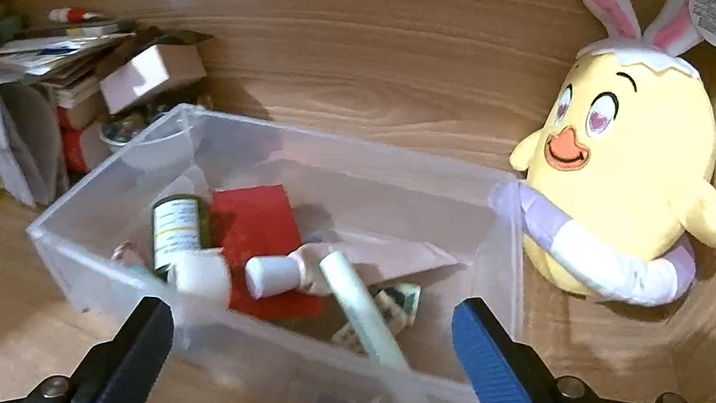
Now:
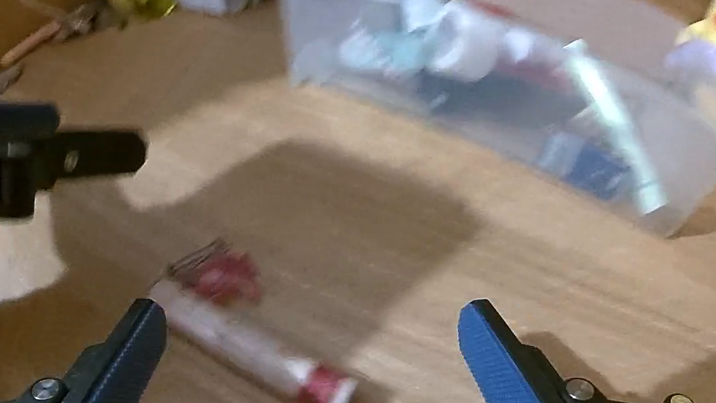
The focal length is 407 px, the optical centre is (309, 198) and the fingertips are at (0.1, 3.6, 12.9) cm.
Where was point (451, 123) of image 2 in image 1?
[201, 360]
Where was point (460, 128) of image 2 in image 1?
[209, 366]
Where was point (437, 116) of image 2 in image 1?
[189, 353]
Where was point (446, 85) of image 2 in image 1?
[187, 331]
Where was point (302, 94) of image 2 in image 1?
[87, 321]
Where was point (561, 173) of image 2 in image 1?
out of view
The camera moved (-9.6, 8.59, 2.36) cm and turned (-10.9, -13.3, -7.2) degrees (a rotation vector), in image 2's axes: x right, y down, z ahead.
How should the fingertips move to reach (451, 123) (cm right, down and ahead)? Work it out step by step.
Same point in image 1: (201, 360)
Lens distortion: too large to triangulate
Estimated depth ≈ 21.0 cm
Right of the camera ≈ 7.8 cm
Down from the camera ≈ -4.1 cm
Offset = (right, down, depth) - fingertips = (7.8, -4.1, 21.0) - (0.1, 3.6, 12.9) = (7.7, -7.7, 8.1) cm
Between the fingers? no
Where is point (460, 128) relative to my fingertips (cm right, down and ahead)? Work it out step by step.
Same point in image 1: (209, 366)
Lens distortion: too large to triangulate
Estimated depth ≈ 20.9 cm
Right of the camera ≈ 8.2 cm
Down from the camera ≈ -3.8 cm
Offset = (right, down, depth) - fingertips = (8.2, -3.8, 20.9) - (0.1, 3.6, 12.9) = (8.1, -7.4, 8.0) cm
Between the fingers? no
